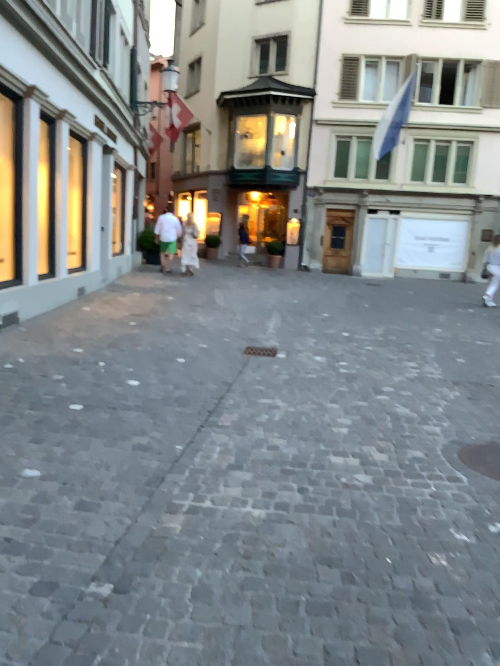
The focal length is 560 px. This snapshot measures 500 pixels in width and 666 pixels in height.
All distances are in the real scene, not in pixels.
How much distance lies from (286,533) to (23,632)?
1.09 metres

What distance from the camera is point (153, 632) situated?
5.85ft

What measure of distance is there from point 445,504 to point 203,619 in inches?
56.5

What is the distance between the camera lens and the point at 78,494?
2654 mm

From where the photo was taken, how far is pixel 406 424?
3.89m

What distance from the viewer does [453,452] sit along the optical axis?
135 inches

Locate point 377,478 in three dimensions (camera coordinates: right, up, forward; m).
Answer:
(0.69, -0.82, 3.01)

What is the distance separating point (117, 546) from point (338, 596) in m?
0.90

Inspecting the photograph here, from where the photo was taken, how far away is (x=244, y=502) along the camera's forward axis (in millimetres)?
2691

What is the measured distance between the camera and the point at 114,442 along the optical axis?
333 centimetres

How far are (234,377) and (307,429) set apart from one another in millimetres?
1274

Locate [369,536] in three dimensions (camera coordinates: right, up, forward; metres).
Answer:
(0.52, -0.91, 2.42)

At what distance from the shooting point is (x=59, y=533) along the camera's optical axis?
7.61 feet

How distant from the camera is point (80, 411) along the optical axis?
383 centimetres

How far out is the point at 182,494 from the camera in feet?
9.02

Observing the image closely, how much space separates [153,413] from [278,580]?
6.66 feet

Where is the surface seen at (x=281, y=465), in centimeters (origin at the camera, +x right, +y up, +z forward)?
(18, -78, 313)
